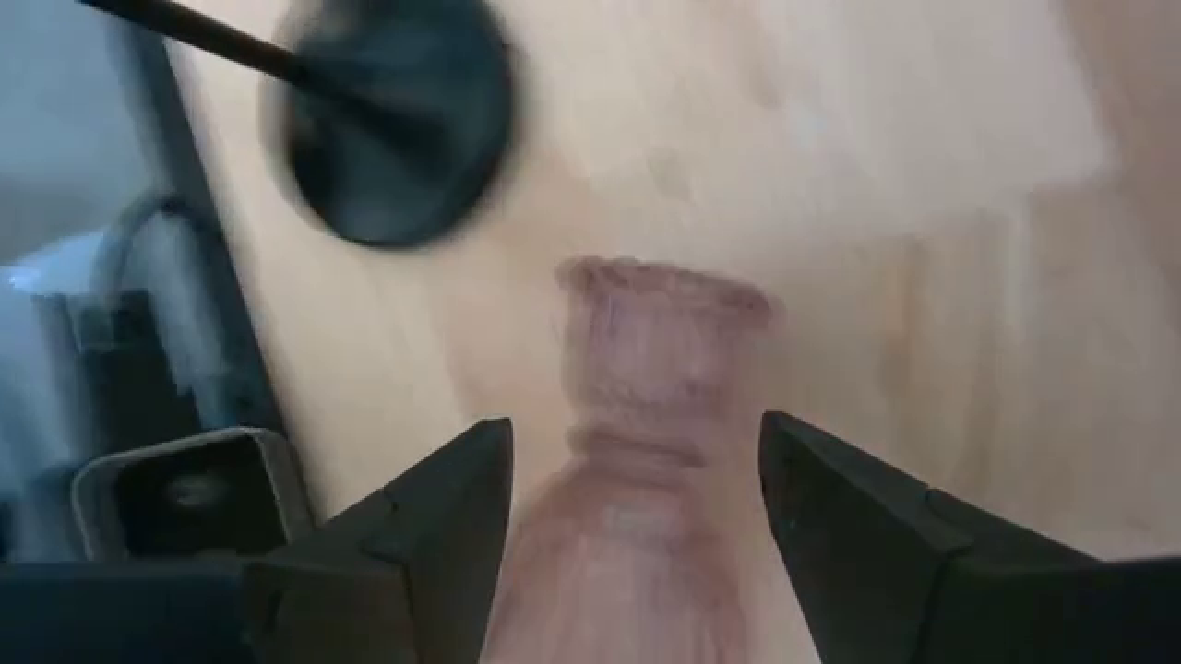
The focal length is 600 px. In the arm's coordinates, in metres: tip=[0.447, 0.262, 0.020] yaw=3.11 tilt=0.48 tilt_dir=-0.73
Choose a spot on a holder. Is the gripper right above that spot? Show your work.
Holder: at (656, 425)
Spot straight below the gripper: (660, 425)
Error right in the image ~ -0.001 m
Error up in the image ~ 0.000 m
Image right, in the arm's axes = (cos(yaw), sin(yaw)) = (cos(3.11), sin(3.11)) = (-1.000, 0.032)
Image up, in the arm's axes = (-sin(yaw), cos(yaw)) = (-0.032, -1.000)
Move = error right * image right + error up * image up = -0.001 * (-1.000, 0.032) + 0.000 * (-0.032, -1.000) = (0.001, 0.000) m
Target = tip + move = (0.447, 0.262) + (0.001, 0.000) = (0.448, 0.262) m
Length of the move = sqrt(0.001**2 + 0.000**2) = 0.001 m
Lined up (within 0.02 m)? 0.001 < 0.02, so yes
